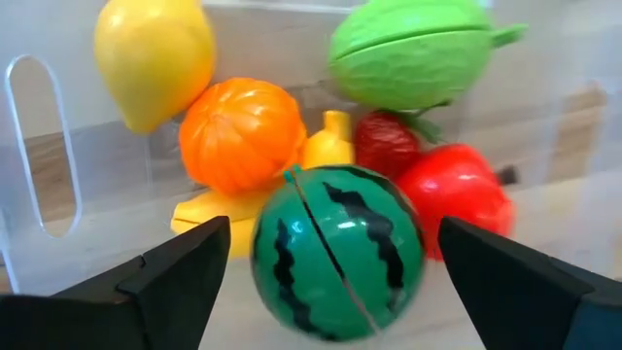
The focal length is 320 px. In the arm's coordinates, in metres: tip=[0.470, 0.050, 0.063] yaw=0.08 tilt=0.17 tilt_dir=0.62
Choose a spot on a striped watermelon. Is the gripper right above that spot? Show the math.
Striped watermelon: pixel (334, 247)
Where the gripper would land: (342, 232)
Offset right in the image ≈ -0.006 m
Offset up in the image ≈ 0.003 m
Image right, in the arm's axes = (cos(yaw), sin(yaw)) = (cos(0.08), sin(0.08)) = (0.997, 0.080)
Image up, in the arm's axes = (-sin(yaw), cos(yaw)) = (-0.080, 0.997)
Move = offset right × image right + offset up × image up = -0.006 × (0.997, 0.080) + 0.003 × (-0.080, 0.997) = (-0.006, 0.003) m
New position = tip + move = (0.470, 0.050) + (-0.006, 0.003) = (0.464, 0.053) m
Distance to move = √((-0.006)² + 0.003²) = 0.007 m
Lined up (within 0.02 m)? 0.007 < 0.02, so yes
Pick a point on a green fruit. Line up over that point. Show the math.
Green fruit: pixel (413, 49)
Where the gripper would land: (342, 232)
Offset right in the image ≈ 0.029 m
Offset up in the image ≈ 0.063 m
Image right, in the arm's axes = (cos(yaw), sin(yaw)) = (cos(0.08), sin(0.08)) = (0.997, 0.080)
Image up, in the arm's axes = (-sin(yaw), cos(yaw)) = (-0.080, 0.997)
Move = offset right × image right + offset up × image up = 0.029 × (0.997, 0.080) + 0.063 × (-0.080, 0.997) = (0.024, 0.065) m
New position = tip + move = (0.470, 0.050) + (0.024, 0.065) = (0.494, 0.115) m
Distance to move = √(0.024² + 0.065²) = 0.069 m
Already lined up (within 0.02 m)? 0.069 ≥ 0.02, so no
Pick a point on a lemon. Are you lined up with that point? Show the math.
Lemon: pixel (155, 53)
Where the gripper would land: (342, 232)
Offset right in the image ≈ -0.064 m
Offset up in the image ≈ 0.062 m
Image right, in the arm's axes = (cos(yaw), sin(yaw)) = (cos(0.08), sin(0.08)) = (0.997, 0.080)
Image up, in the arm's axes = (-sin(yaw), cos(yaw)) = (-0.080, 0.997)
Move = offset right × image right + offset up × image up = -0.064 × (0.997, 0.080) + 0.062 × (-0.080, 0.997) = (-0.069, 0.057) m
New position = tip + move = (0.470, 0.050) + (-0.069, 0.057) = (0.401, 0.107) m
Distance to move = √((-0.069)² + 0.057²) = 0.089 m
Lined up (within 0.02 m)? 0.089 ≥ 0.02, so no
